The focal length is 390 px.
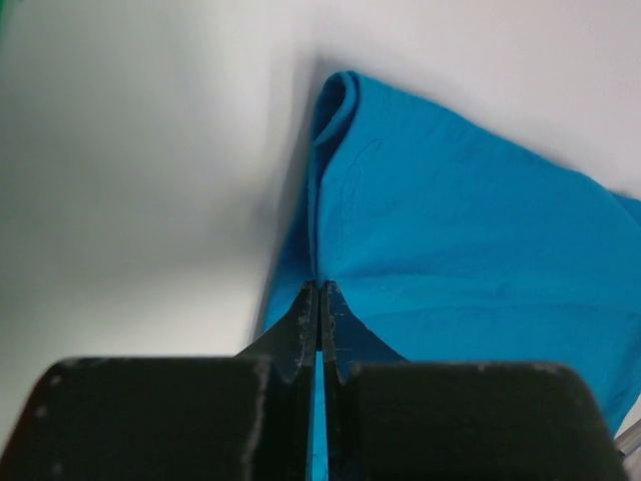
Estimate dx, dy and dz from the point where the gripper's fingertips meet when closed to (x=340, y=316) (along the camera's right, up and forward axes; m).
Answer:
(0.007, -0.004, -0.044)

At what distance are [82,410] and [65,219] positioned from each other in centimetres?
10.4

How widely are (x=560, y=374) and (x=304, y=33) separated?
0.131 meters

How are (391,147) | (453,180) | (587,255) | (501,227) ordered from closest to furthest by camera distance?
1. (391,147)
2. (453,180)
3. (501,227)
4. (587,255)

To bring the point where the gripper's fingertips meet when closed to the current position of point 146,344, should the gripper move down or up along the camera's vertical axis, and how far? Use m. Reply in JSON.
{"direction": "down", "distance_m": 0.022}

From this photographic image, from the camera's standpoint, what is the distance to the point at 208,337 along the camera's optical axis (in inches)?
6.22

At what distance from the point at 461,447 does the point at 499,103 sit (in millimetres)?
202

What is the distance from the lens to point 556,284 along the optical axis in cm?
28.0

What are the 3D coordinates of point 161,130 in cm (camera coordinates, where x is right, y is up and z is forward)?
(-4.9, 3.3, 12.1)

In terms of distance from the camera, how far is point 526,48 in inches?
7.50

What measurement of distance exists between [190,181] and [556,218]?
225 millimetres

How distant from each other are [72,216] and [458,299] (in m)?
0.197

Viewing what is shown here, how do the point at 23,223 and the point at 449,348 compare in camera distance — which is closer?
the point at 23,223

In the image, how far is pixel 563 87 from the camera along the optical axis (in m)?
0.217

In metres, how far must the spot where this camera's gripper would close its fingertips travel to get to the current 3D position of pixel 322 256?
0.016

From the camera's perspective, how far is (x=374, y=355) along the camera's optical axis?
0.263 ft

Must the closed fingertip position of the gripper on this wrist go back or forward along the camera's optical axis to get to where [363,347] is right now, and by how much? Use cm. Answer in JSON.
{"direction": "back", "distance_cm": 6.5}

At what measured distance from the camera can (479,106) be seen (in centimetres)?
18.9

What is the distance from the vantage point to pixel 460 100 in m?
0.181

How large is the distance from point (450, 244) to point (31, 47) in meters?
0.185

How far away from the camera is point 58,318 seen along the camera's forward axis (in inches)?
4.95

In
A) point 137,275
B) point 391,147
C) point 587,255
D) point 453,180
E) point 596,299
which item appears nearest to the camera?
point 137,275

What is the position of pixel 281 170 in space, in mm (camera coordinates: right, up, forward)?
(-14, 25, 148)

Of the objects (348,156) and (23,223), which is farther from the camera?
(348,156)

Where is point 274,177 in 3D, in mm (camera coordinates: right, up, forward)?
(-17, 22, 147)

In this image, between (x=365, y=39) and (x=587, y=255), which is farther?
(x=587, y=255)

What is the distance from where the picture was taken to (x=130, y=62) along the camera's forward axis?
0.361 ft
